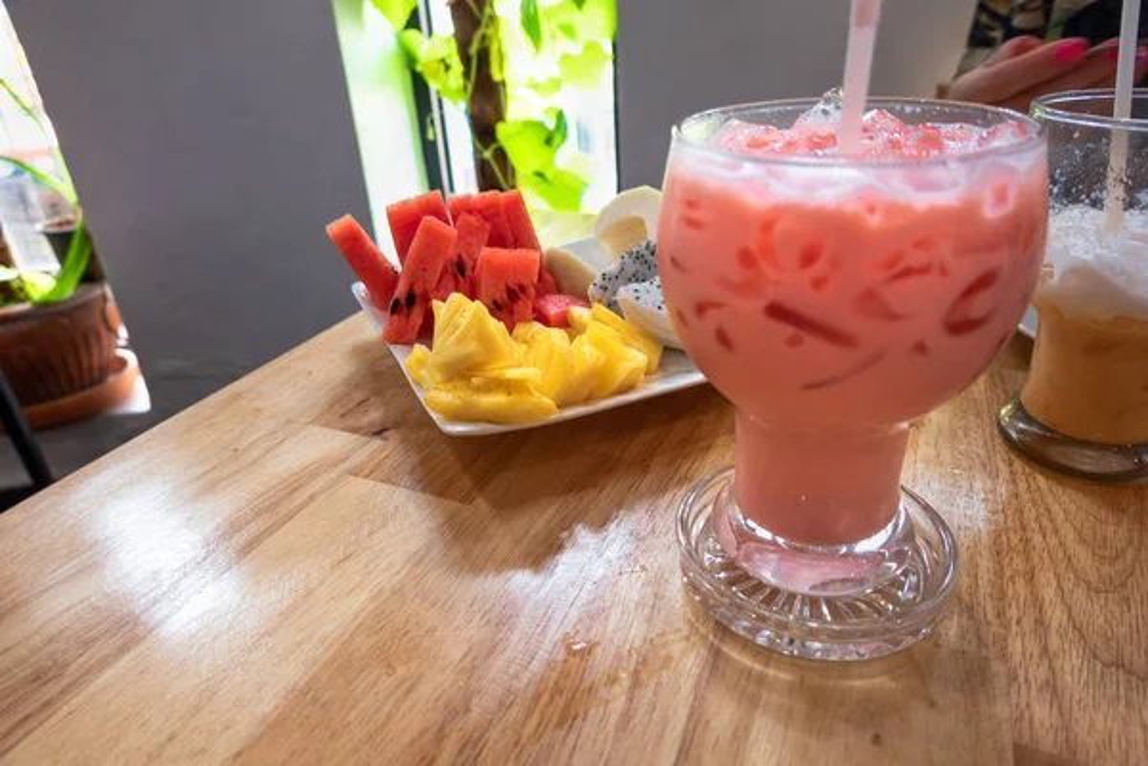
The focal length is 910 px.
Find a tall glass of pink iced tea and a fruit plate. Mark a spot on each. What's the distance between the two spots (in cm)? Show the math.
Tall glass of pink iced tea: at (838, 347), depth ≈ 28.5 cm
Fruit plate: at (649, 389), depth ≈ 43.2 cm
Difference across the image ≈ 4.9 cm
Depth difference = 43.2 - 28.5 = 14.7 cm
Distance = √(difference across the image² + depth difference²) = √(4.9² + 14.7²) = 15.5 cm
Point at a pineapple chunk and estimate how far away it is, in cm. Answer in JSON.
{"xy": [490, 405], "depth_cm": 39.9}
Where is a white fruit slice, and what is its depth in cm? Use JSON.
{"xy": [628, 219], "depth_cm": 55.6}
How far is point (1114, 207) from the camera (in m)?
0.36
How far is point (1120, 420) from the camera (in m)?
0.38
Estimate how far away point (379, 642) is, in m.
0.32
